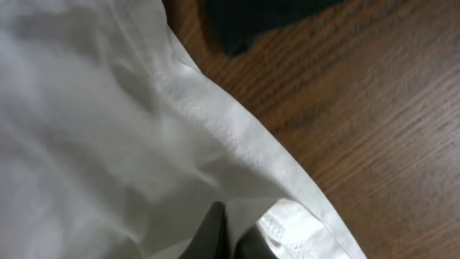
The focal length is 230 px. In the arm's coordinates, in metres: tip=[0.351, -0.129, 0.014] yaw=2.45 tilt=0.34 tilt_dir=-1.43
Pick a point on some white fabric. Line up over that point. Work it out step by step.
White fabric: at (133, 144)
Going straight down, the gripper lands at: (240, 187)
Gap right in the image ≈ -0.060 m
Gap up in the image ≈ 0.019 m
Image right, in the arm's axes = (cos(yaw), sin(yaw)) = (cos(2.45), sin(2.45)) = (-0.770, 0.638)
Image up, in the arm's axes = (-sin(yaw), cos(yaw)) = (-0.638, -0.770)
Move = gap right × image right + gap up × image up = -0.060 × (-0.770, 0.638) + 0.019 × (-0.638, -0.770) = (0.034, -0.053) m
Target = tip + move = (0.351, -0.129) + (0.034, -0.053) = (0.385, -0.182) m
Length of the move = √(0.034² + (-0.053)²) = 0.063 m
Lined up already (within 0.02 m)? 0.063 ≥ 0.02, so no
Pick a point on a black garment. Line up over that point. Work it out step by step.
Black garment: at (243, 18)
Going straight down, the gripper lands at: (240, 187)
Gap right in the image ≈ 0.002 m
Gap up in the image ≈ 0.077 m
Image right, in the arm's axes = (cos(yaw), sin(yaw)) = (cos(2.45), sin(2.45)) = (-0.770, 0.638)
Image up, in the arm's axes = (-sin(yaw), cos(yaw)) = (-0.638, -0.770)
Move = gap right × image right + gap up × image up = 0.002 × (-0.770, 0.638) + 0.077 × (-0.638, -0.770) = (-0.051, -0.058) m
Target = tip + move = (0.351, -0.129) + (-0.051, -0.058) = (0.300, -0.187) m
Length of the move = √((-0.051)² + (-0.058)²) = 0.077 m
Lined up already (within 0.02 m)? 0.077 ≥ 0.02, so no
